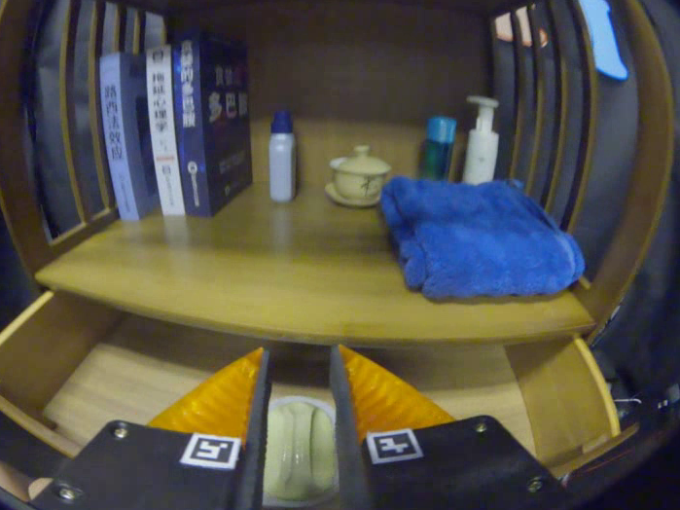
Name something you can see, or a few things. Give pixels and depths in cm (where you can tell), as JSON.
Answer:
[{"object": "pale lidded cup", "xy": [299, 445], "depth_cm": 20.3}, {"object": "open drawer", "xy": [41, 357]}, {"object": "bench", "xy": [293, 278], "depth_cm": 26.7}]

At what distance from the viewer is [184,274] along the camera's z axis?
25.7cm

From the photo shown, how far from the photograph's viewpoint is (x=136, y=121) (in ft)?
1.005

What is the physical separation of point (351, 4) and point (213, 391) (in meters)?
0.564

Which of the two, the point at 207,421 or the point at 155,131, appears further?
the point at 155,131

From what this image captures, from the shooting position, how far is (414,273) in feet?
0.832

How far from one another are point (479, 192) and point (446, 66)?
0.856ft

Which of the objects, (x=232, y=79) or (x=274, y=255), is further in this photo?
(x=232, y=79)

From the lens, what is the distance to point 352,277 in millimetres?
275

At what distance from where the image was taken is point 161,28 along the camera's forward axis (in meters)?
0.339

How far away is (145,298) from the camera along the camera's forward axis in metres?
0.220

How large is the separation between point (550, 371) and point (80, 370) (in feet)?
1.600

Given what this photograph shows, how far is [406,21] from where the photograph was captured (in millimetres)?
361

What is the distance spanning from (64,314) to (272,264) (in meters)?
0.240

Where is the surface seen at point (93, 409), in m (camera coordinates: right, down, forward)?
(-0.237, 0.188, 0.211)

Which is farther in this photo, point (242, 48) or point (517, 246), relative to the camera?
point (242, 48)

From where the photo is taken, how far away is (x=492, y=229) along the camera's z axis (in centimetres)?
25.9

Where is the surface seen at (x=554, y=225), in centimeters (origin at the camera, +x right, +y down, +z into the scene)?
(21.5, -2.8, 26.3)
